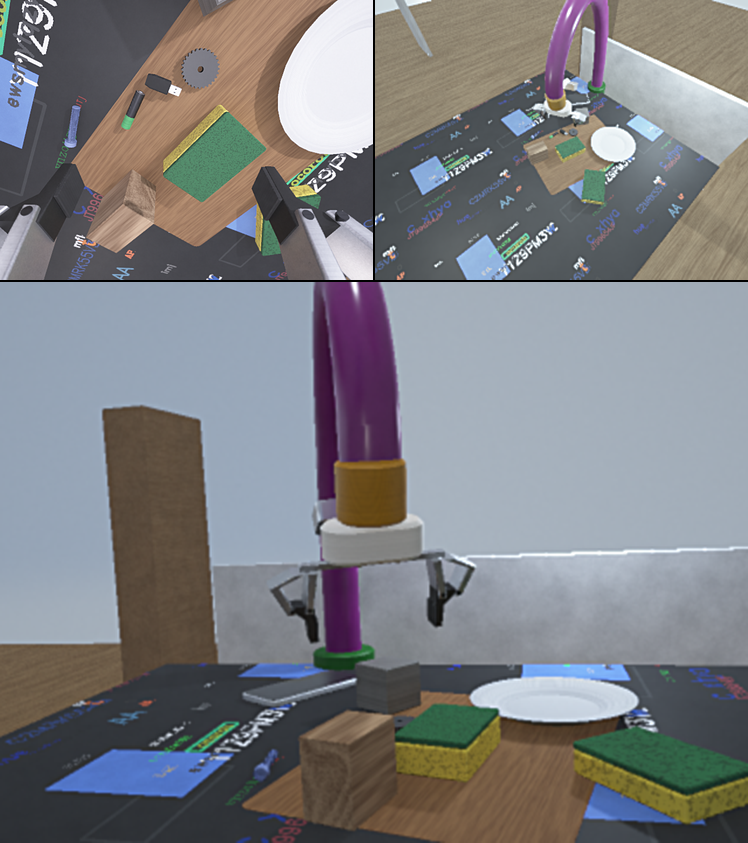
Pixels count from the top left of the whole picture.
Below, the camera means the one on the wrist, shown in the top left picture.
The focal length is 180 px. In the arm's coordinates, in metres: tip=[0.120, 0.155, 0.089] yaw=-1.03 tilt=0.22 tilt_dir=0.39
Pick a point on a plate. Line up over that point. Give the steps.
Plate: at (352, 76)
Spot straight below the gripper: (166, 117)
Offset right in the picture ~ 0.197 m
Offset up in the picture ~ 0.048 m
Picture right, in the arm's axes = (cos(yaw), sin(yaw)) = (cos(-1.03), sin(-1.03)) = (0.515, -0.857)
Picture up, in the arm's axes = (-sin(yaw), cos(yaw)) = (0.857, 0.515)
Move = offset right * picture right + offset up * picture up = 0.197 * (0.515, -0.857) + 0.048 * (0.857, 0.515) = (0.143, -0.144) m
Goal = tip + move = (0.120, 0.155) + (0.143, -0.144) = (0.263, 0.011) m
Length of the move = sqrt(0.143**2 + (-0.144)**2) = 0.203 m
Lined up before moving (within 0.02 m)? 0.203 >= 0.02, so no
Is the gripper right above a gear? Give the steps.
Gear: at (207, 66)
Spot straight below the gripper: (166, 117)
Offset right in the picture ~ 0.040 m
Offset up in the picture ~ 0.055 m
Picture right, in the arm's axes = (cos(yaw), sin(yaw)) = (cos(-1.03), sin(-1.03)) = (0.515, -0.857)
Picture up, in the arm's axes = (-sin(yaw), cos(yaw)) = (0.857, 0.515)
Move = offset right * picture right + offset up * picture up = 0.040 * (0.515, -0.857) + 0.055 * (0.857, 0.515) = (0.068, -0.006) m
Goal = tip + move = (0.120, 0.155) + (0.068, -0.006) = (0.188, 0.149) m
Length of the move = sqrt(0.068**2 + (-0.006)**2) = 0.068 m
Lined up (within 0.02 m)? 0.068 >= 0.02, so no
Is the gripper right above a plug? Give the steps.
Plug: at (161, 84)
Spot straight below the gripper: (166, 117)
Offset right in the picture ~ -0.005 m
Offset up in the picture ~ 0.038 m
Picture right, in the arm's axes = (cos(yaw), sin(yaw)) = (cos(-1.03), sin(-1.03)) = (0.515, -0.857)
Picture up, in the arm's axes = (-sin(yaw), cos(yaw)) = (0.857, 0.515)
Move = offset right * picture right + offset up * picture up = -0.005 * (0.515, -0.857) + 0.038 * (0.857, 0.515) = (0.030, 0.024) m
Goal = tip + move = (0.120, 0.155) + (0.030, 0.024) = (0.150, 0.179) m
Length of the move = sqrt(0.030**2 + 0.024**2) = 0.038 m
Lined up (within 0.02 m)? 0.038 >= 0.02, so no
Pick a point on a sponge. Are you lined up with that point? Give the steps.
Sponge: at (211, 155)
Spot straight below the gripper: (166, 117)
Offset right in the picture ~ 0.048 m
Offset up in the picture ~ -0.030 m
Picture right, in the arm's axes = (cos(yaw), sin(yaw)) = (cos(-1.03), sin(-1.03)) = (0.515, -0.857)
Picture up, in the arm's axes = (-sin(yaw), cos(yaw)) = (0.857, 0.515)
Move = offset right * picture right + offset up * picture up = 0.048 * (0.515, -0.857) + (-0.030) * (0.857, 0.515) = (-0.001, -0.057) m
Goal = tip + move = (0.120, 0.155) + (-0.001, -0.057) = (0.119, 0.098) m
Length of the move = sqrt((-0.001)**2 + (-0.057)**2) = 0.057 m
Lined up (within 0.02 m)? 0.057 >= 0.02, so no
